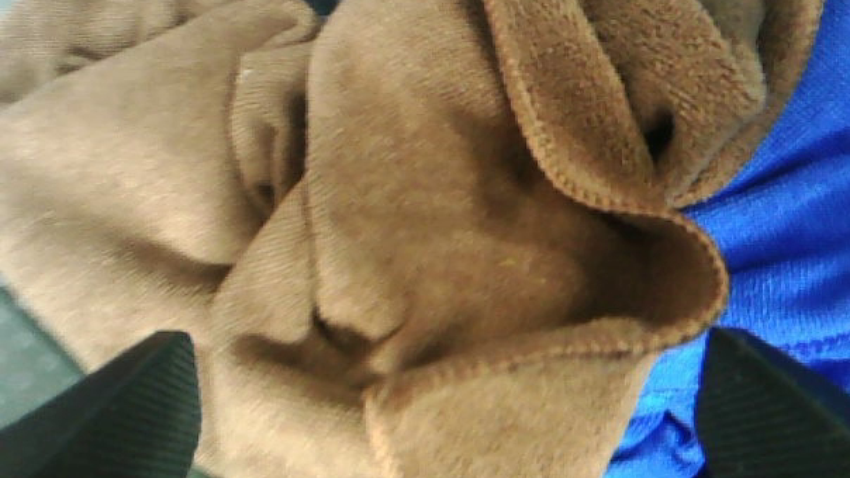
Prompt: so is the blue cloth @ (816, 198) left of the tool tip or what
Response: no

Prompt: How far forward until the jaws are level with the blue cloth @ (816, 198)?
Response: 4.5 centimetres

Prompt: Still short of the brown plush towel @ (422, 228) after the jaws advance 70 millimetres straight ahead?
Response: no

